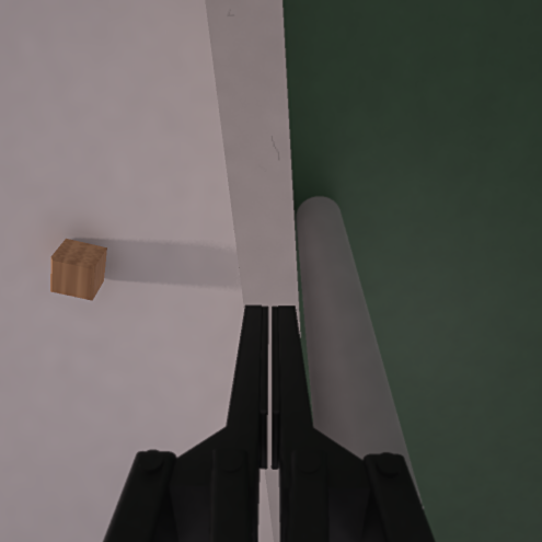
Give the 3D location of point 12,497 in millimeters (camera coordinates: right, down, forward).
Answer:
(-226, 198, 414)

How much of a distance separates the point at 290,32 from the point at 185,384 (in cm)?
65.4

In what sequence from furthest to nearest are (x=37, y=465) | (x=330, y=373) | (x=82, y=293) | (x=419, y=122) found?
(x=419, y=122)
(x=330, y=373)
(x=37, y=465)
(x=82, y=293)

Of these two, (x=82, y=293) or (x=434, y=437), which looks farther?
(x=434, y=437)

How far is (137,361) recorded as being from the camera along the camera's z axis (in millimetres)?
329

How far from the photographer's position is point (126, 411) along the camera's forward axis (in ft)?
1.164

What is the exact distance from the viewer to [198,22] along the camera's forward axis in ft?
0.717

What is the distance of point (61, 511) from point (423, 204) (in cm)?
78.8

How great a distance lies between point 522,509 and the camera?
57.34 inches

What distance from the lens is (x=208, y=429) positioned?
0.365 m

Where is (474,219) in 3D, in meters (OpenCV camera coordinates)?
(0.406, -0.103, 0.954)

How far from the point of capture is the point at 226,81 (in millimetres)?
132

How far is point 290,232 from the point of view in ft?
0.516

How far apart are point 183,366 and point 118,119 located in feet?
0.558

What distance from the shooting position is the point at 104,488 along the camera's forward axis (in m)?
0.405

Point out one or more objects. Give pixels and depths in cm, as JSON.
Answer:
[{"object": "block", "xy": [78, 269], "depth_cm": 26.1}]

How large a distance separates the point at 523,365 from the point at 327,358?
2.705 ft

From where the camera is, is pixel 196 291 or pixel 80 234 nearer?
pixel 80 234
